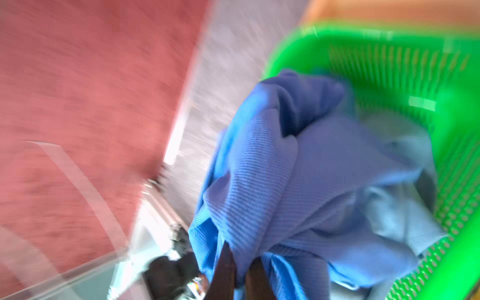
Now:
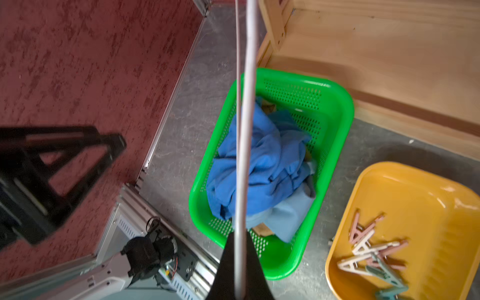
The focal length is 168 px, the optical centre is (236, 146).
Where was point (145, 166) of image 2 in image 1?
[168, 162]
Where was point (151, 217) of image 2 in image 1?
[175, 222]
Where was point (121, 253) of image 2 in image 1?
[141, 282]
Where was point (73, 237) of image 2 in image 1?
[103, 234]
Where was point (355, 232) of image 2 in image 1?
out of view
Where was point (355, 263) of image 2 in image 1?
out of view
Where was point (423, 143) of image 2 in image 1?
out of view
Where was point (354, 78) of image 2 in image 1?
out of view
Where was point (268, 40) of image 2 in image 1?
out of view
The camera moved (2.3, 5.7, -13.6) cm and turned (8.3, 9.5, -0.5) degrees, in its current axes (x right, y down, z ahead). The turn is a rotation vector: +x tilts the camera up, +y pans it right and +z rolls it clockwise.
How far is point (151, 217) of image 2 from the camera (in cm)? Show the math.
Same point in image 1: (175, 222)
Lens distortion: small, but non-square pixels can throw off triangulation
Depth by eye ≈ 56.4 cm
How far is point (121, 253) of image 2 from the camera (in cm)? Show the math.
Same point in image 1: (141, 282)
Lens distortion: small, but non-square pixels can throw off triangulation
Depth by eye ≈ 38.9 cm
